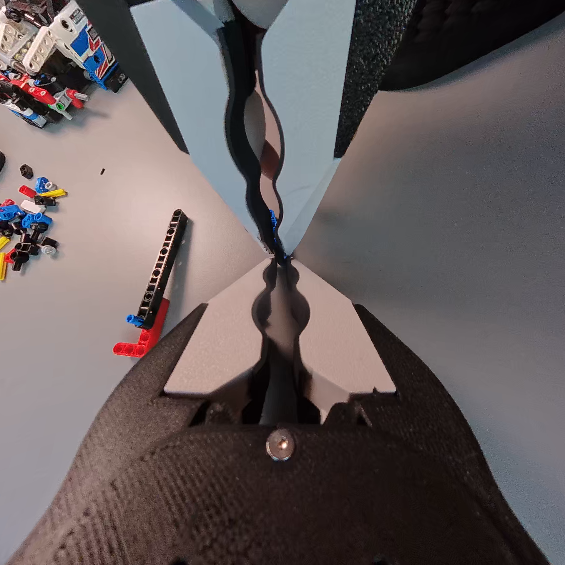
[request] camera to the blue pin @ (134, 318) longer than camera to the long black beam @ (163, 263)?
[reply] no
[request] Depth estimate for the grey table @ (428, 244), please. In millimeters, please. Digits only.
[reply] 145
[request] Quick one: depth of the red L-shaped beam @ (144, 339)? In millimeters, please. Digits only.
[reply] 149
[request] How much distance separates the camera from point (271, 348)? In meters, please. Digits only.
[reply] 0.143
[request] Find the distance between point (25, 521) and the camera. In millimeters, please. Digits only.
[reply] 137
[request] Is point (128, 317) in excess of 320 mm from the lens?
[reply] no
